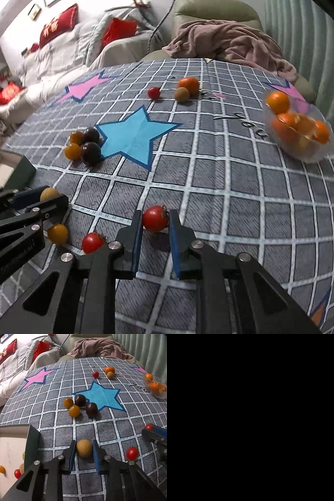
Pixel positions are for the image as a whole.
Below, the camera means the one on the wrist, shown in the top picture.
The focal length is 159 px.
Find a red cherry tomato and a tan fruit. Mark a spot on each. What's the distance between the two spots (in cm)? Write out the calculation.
Red cherry tomato: at (155, 220), depth: about 10.5 cm
Tan fruit: at (49, 194), depth: about 13.9 cm
Offset across the image: about 11.2 cm
Depth offset = 13.9 - 10.5 = 3.4 cm
Total distance = sqrt(offset across the image^2 + depth offset^2) = sqrt(11.2^2 + 3.4^2) = 11.7 cm
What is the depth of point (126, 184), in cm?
16.1
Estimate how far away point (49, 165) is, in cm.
20.2
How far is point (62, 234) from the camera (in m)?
0.12
